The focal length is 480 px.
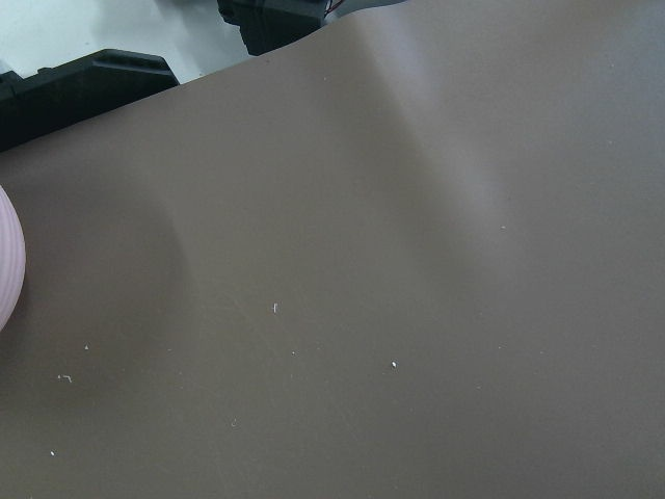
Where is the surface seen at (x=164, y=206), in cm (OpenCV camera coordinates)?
(-13.5, -3.7, 38.7)

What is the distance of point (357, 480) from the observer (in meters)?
0.35

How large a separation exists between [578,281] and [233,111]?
308 mm

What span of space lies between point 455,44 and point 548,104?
0.303 feet

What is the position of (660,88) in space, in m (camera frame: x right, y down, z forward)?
(0.275, -0.138, 0.404)

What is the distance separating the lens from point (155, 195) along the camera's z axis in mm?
388

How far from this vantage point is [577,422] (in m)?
0.36

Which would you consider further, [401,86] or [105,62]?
[401,86]

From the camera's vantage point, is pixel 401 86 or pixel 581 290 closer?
pixel 581 290

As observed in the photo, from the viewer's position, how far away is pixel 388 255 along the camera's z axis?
381mm

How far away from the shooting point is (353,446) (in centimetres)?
35.8

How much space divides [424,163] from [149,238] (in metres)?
0.23

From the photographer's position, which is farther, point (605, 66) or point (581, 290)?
point (605, 66)

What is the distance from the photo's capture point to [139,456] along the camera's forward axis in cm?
35.7

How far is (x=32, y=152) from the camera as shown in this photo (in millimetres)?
394

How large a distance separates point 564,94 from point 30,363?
47.7cm

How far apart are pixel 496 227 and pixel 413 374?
13.4 centimetres

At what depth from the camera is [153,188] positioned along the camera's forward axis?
1.277 ft

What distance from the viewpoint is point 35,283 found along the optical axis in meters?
0.38

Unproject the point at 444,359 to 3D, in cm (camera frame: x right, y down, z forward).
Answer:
(8.5, 8.1, 36.8)

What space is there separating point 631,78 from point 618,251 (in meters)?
0.15
